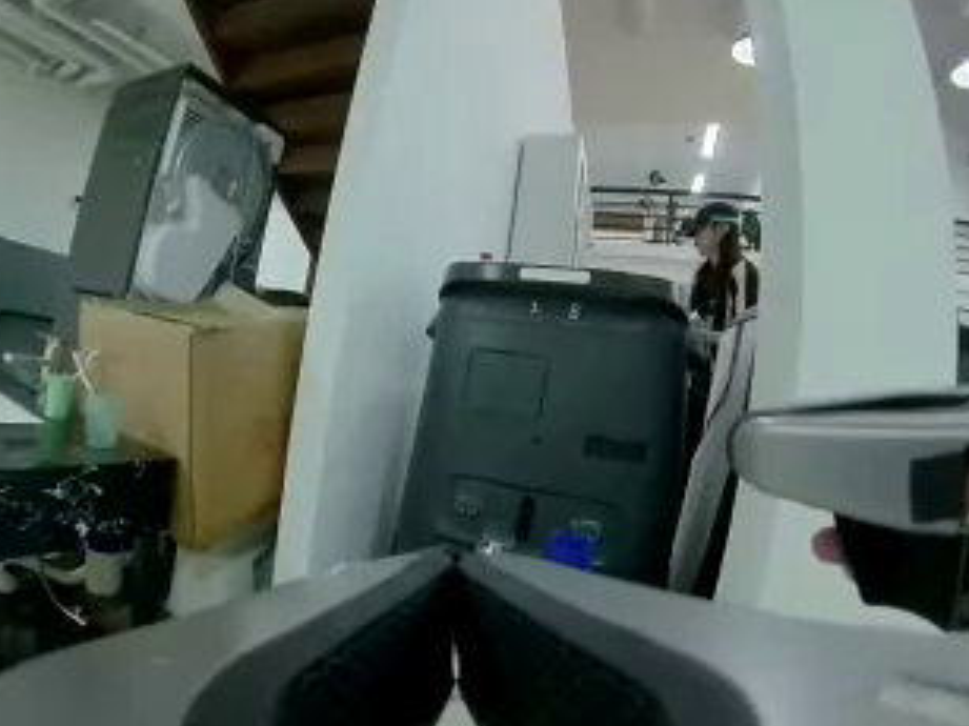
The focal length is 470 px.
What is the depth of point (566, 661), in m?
0.069
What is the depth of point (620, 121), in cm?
544.7
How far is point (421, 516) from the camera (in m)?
0.935
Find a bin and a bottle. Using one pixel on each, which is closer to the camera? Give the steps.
Bin: at (541, 415), depth ≈ 87.5 cm
Bottle: at (99, 421), depth ≈ 78.8 cm
Comparison: 78.8 < 87.5
Answer: bottle
